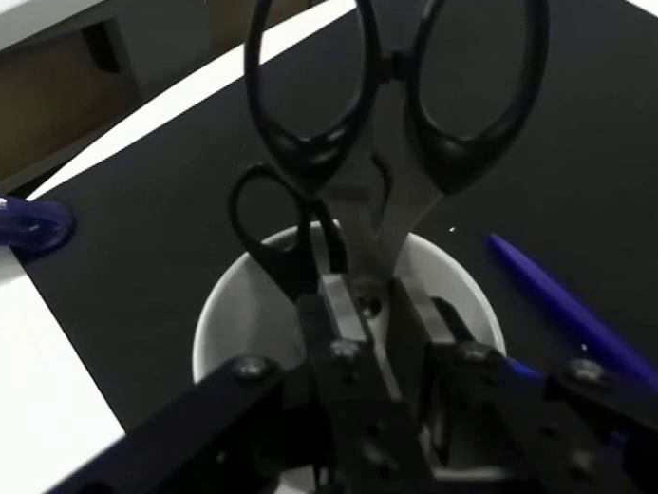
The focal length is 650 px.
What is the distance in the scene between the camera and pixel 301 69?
0.390 m

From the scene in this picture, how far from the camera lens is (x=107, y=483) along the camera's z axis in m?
0.089

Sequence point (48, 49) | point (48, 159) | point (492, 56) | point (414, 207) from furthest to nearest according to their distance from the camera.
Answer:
point (48, 159) > point (48, 49) > point (492, 56) > point (414, 207)

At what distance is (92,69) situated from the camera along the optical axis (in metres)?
0.681

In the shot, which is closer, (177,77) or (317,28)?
(317,28)

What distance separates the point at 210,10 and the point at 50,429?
22.85 inches

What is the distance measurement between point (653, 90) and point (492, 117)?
0.086m

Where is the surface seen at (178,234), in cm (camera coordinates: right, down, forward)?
(-7.8, -0.7, 32.9)

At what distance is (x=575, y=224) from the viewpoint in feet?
1.077

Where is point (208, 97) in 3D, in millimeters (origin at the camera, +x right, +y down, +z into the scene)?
(-72, -89, 379)

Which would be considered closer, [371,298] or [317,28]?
[371,298]

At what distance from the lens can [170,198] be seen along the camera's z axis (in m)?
0.341

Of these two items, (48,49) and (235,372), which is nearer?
(235,372)

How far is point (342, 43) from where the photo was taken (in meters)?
0.401

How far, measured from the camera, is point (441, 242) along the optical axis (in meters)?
0.323

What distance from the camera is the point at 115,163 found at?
35.3 cm

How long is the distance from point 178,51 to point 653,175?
1.284 feet

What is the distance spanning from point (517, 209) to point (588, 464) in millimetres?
249

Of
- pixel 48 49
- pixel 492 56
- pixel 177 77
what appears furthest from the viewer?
pixel 48 49

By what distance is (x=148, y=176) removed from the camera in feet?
1.146

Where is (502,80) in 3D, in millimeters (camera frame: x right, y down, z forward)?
(96, -94, 379)

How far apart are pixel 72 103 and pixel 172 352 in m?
0.501

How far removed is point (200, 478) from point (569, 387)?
6.9 cm
